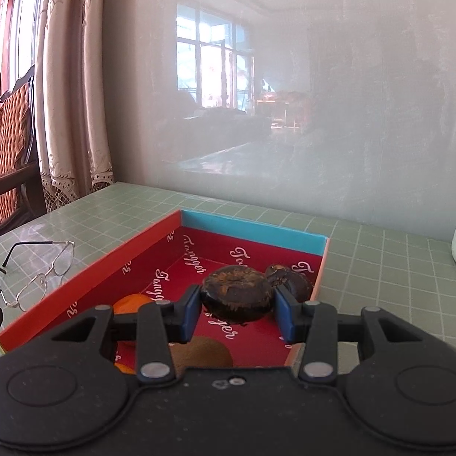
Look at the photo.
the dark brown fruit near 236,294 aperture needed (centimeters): 3.2
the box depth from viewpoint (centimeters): 31.2
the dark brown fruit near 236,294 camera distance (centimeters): 12.2
